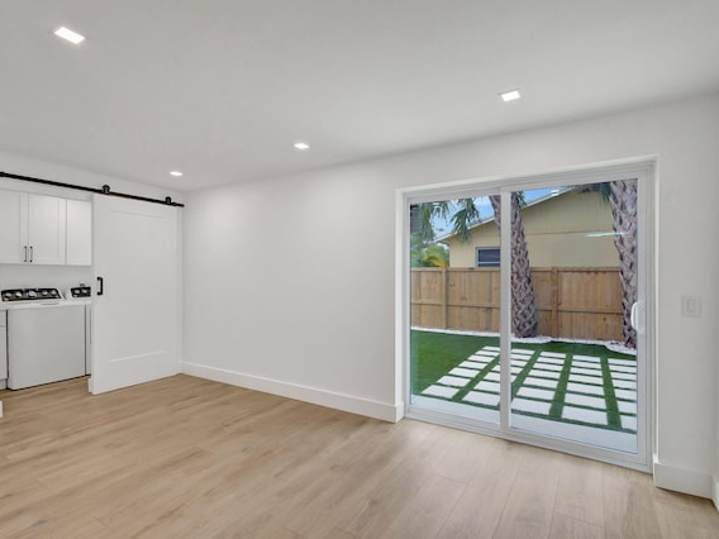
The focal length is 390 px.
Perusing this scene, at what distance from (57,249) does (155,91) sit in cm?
403

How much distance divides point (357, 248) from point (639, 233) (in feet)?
7.32

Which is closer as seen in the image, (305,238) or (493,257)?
(493,257)

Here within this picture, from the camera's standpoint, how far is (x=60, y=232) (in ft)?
17.0

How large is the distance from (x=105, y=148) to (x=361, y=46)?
2.68 metres

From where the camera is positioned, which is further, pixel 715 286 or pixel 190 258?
pixel 190 258

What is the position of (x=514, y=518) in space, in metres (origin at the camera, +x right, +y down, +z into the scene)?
(0.85, 1.37, 2.13)

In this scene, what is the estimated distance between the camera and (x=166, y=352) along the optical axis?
4.97 meters

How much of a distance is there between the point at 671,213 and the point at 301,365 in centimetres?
335

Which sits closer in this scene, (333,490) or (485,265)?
(333,490)

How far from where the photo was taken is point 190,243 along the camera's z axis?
5077 millimetres

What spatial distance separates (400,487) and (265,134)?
8.80 ft

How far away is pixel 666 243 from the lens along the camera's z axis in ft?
7.96

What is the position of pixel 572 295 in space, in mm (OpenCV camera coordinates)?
(1631, 199, 2960)

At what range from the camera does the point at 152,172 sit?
4175mm

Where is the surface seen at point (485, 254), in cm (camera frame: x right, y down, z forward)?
(108, -12, 334)

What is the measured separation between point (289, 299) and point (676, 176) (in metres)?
3.39

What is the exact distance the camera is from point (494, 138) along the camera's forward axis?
3.04 meters

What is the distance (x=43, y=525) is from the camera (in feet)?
6.73

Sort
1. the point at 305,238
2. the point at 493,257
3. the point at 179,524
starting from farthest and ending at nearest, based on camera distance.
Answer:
the point at 305,238 > the point at 493,257 > the point at 179,524

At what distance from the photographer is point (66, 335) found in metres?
4.81

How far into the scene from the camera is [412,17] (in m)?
1.64

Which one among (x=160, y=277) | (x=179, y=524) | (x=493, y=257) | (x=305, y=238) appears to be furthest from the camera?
(x=160, y=277)
